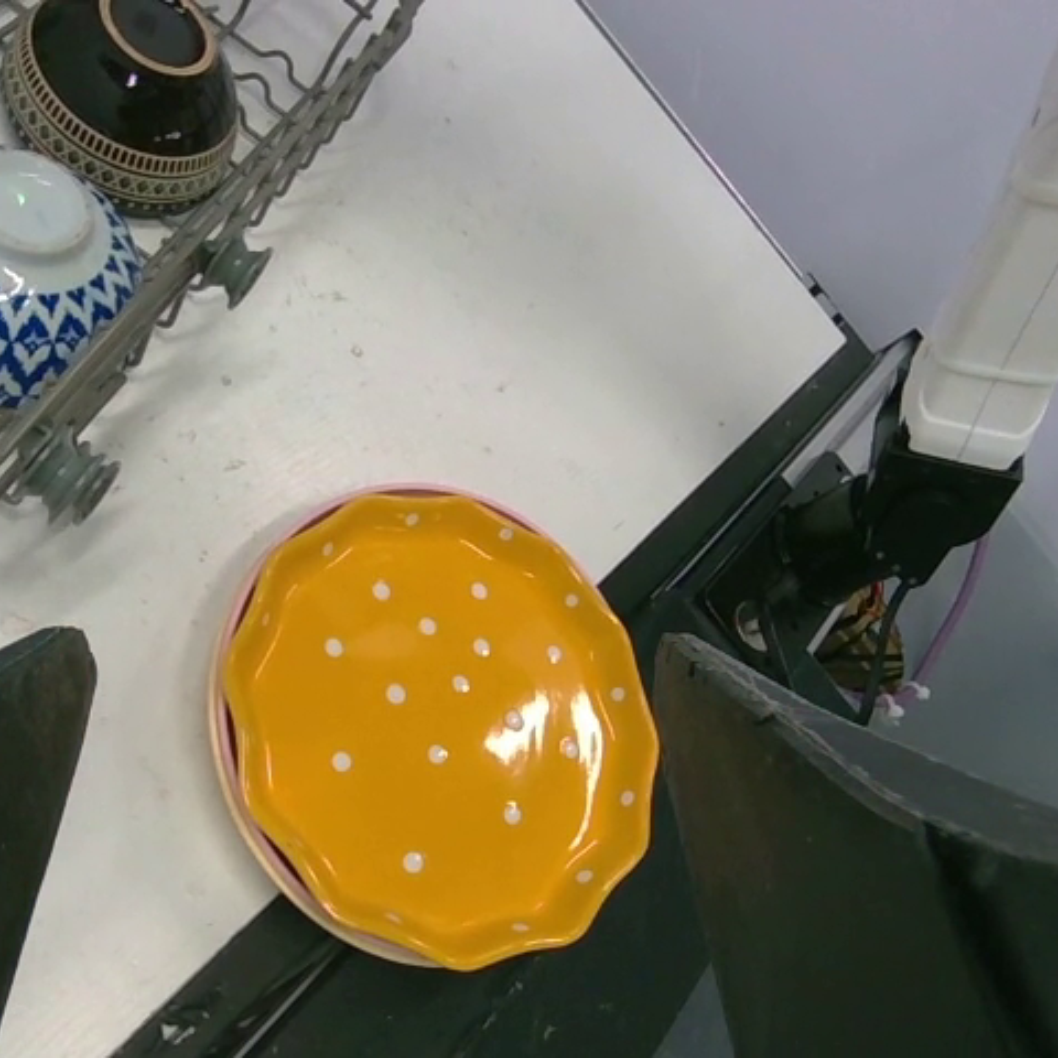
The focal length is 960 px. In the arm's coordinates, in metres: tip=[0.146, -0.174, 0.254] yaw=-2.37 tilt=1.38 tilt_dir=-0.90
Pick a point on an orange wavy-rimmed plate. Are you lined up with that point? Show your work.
Orange wavy-rimmed plate: at (430, 677)
Where the gripper would land if lowered straight down: (67, 853)
Gap right in the picture: about 0.130 m
Gap up in the picture: about 0.079 m
Picture right, in the arm's axes = (cos(yaw), sin(yaw)) = (cos(-2.37), sin(-2.37)) = (-0.717, -0.697)
Picture up, in the arm's axes = (-sin(yaw), cos(yaw)) = (0.697, -0.717)
Move = gap right * picture right + gap up * picture up = 0.130 * (-0.717, -0.697) + 0.079 * (0.697, -0.717) = (-0.038, -0.147) m
New position = tip + move = (0.146, -0.174) + (-0.038, -0.147) = (0.108, -0.321) m
Length of the move = sqrt((-0.038)^2 + (-0.147)^2) = 0.152 m
Lined up (within 0.02 m)? 0.152 >= 0.02, so no
